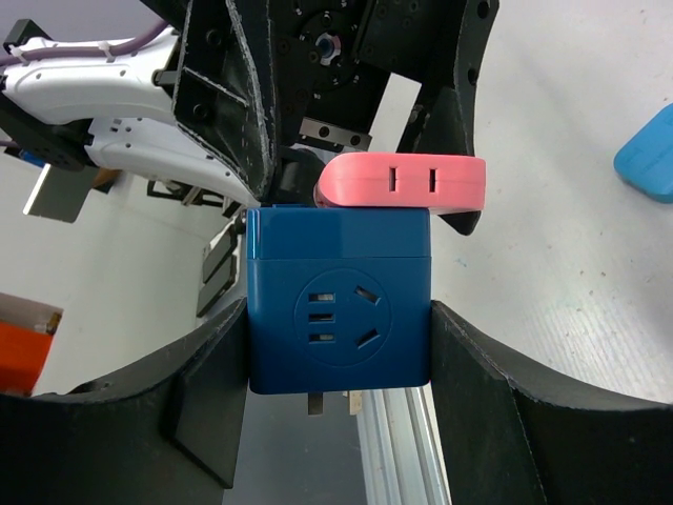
Q: So how far away from us is the blue socket cube at [339, 316] in this picture (cm)?
A: 12.8
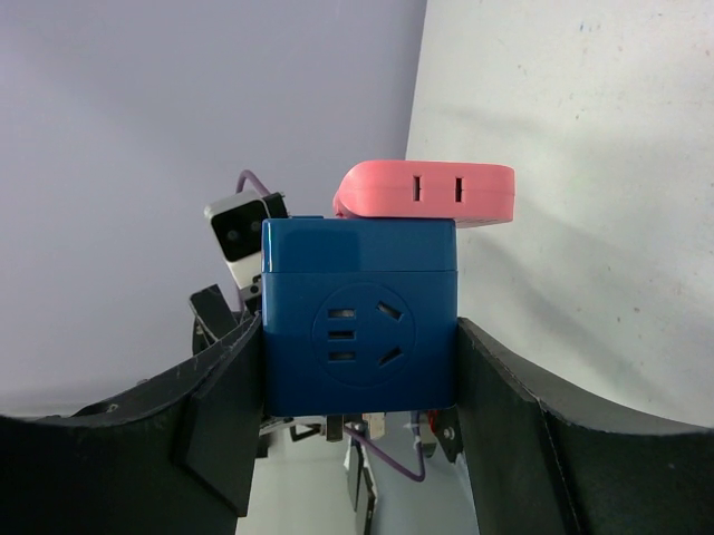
Q: So how far away from us is the dark blue cube socket at [357, 290] in this picture (cm)?
A: 12.7
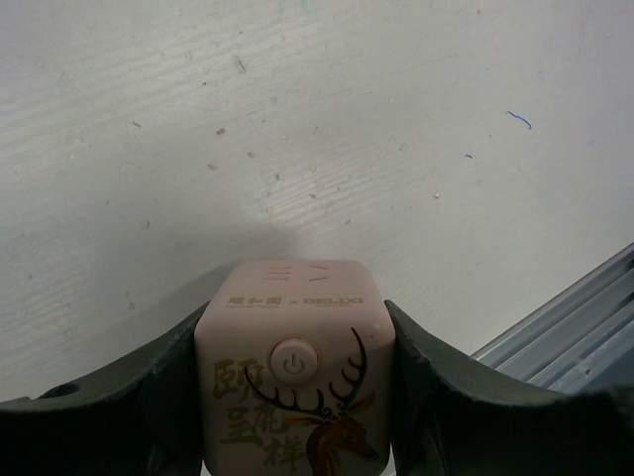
Q: So how far away from us is the socket at [294, 347] in this picture (cm)?
A: 10.1
